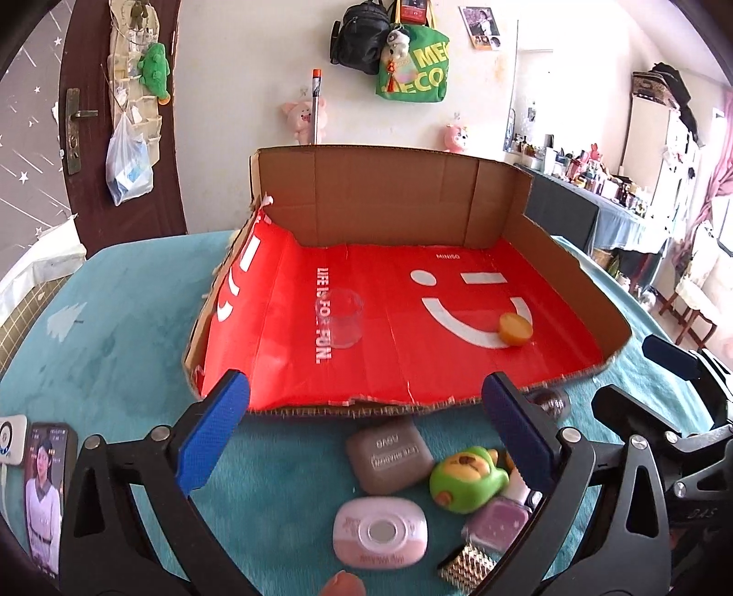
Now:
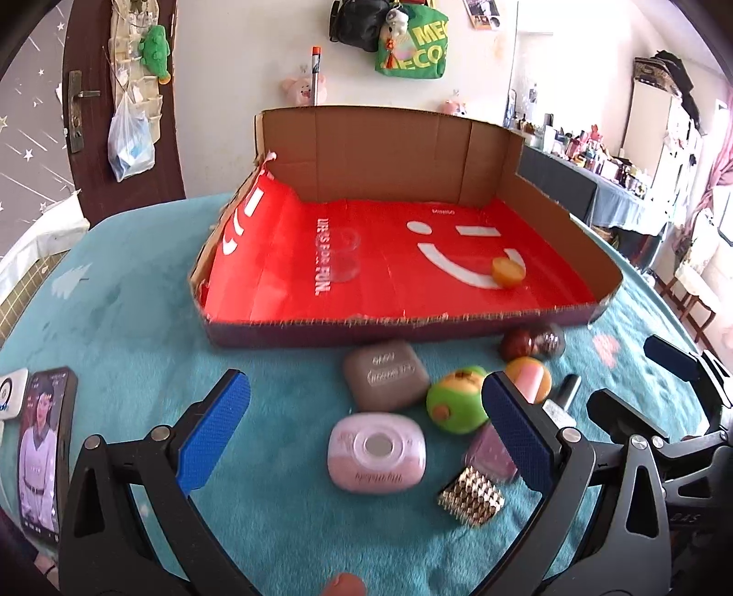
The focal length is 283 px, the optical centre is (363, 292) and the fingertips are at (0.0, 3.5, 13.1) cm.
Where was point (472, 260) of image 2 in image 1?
[478, 315]
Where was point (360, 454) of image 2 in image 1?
[364, 539]
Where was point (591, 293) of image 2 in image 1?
[598, 347]
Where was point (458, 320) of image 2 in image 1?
[465, 403]
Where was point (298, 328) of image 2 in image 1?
[300, 417]
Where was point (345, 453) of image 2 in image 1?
[350, 538]
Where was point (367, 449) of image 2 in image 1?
[371, 535]
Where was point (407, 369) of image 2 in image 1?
[410, 452]
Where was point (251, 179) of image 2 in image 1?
[246, 229]
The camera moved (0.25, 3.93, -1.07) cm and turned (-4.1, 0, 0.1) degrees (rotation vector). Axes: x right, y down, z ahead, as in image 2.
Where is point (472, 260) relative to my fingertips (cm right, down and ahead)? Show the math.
Match in image 1: (478, 315)
Lens distortion: too large to triangulate
Estimated depth ≈ 29.7 cm
Right of the camera ≈ 12.1 cm
Down from the camera ≈ -3.6 cm
Offset = (right, down, depth) - fingertips = (12.1, -3.6, 29.7) - (0.0, 3.5, 13.1) = (12.1, -7.1, 16.6) cm
If I closed now, would that point be between the fingertips? no
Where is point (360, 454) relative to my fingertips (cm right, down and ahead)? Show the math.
Match in image 1: (364, 539)
Lens distortion: too large to triangulate
Estimated depth ≈ 12.3 cm
Right of the camera ≈ -0.2 cm
Down from the camera ≈ 7.9 cm
Offset = (right, down, depth) - fingertips = (-0.2, 7.9, 12.3) - (0.0, 3.5, 13.1) = (-0.2, 4.4, -0.8) cm
If I closed now, would that point be between the fingertips? no
